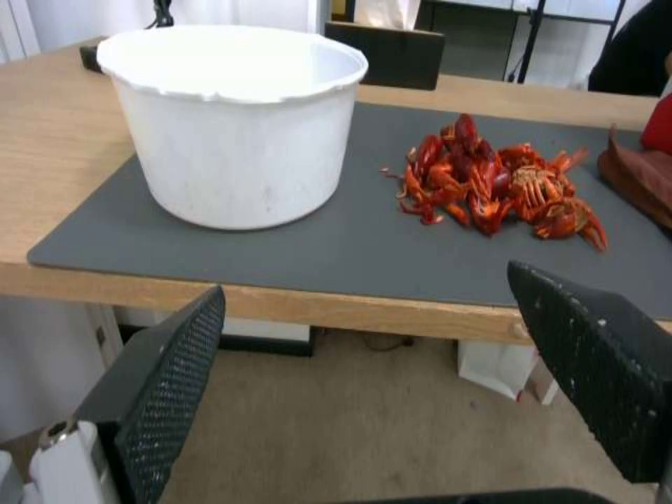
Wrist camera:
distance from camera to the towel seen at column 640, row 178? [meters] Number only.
0.392
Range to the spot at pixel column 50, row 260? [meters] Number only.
0.236
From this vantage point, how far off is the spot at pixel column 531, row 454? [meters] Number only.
0.956
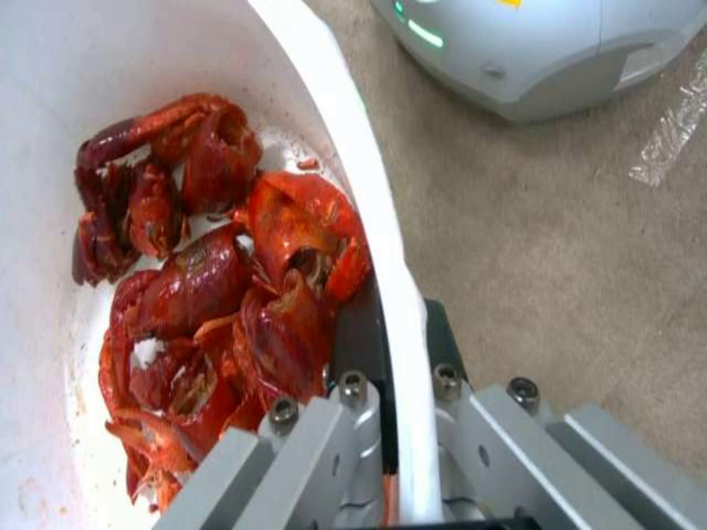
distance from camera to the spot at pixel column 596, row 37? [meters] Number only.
0.410
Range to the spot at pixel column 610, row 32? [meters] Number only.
0.404
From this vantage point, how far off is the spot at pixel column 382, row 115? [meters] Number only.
0.727
